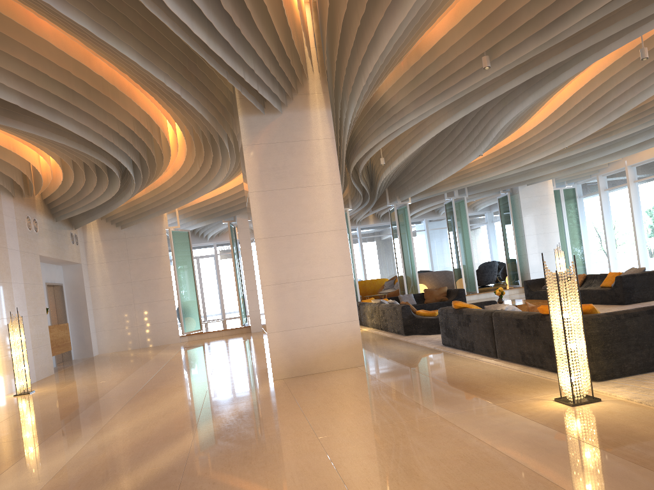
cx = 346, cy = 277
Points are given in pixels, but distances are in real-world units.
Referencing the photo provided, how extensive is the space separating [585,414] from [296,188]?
4771 millimetres

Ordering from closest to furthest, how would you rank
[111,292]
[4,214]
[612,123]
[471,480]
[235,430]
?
[471,480] → [235,430] → [4,214] → [612,123] → [111,292]

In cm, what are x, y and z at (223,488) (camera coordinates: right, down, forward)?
(-77, 131, 352)

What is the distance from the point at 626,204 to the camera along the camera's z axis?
1765 cm

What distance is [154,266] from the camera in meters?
16.6

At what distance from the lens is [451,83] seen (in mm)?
7576

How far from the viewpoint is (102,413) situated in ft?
21.9

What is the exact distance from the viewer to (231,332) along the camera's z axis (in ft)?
55.9

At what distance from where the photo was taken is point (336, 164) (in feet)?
25.3

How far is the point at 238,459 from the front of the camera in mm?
4103

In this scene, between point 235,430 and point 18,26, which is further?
point 18,26

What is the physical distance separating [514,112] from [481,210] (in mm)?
17173

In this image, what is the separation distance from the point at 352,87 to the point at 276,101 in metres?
1.09

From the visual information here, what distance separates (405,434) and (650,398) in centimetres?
184

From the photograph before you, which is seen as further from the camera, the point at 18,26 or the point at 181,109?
the point at 181,109

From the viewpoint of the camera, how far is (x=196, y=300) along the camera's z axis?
17642 mm

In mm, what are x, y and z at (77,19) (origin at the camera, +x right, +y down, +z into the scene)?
(-2149, -2065, 4525)

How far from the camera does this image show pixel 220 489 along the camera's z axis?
350 centimetres

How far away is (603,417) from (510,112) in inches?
265

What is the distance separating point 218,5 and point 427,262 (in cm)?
2146

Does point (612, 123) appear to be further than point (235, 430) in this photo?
Yes

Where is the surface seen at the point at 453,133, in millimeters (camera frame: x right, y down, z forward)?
(2241, -3046, 11914)

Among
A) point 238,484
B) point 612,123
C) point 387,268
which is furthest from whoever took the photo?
point 387,268
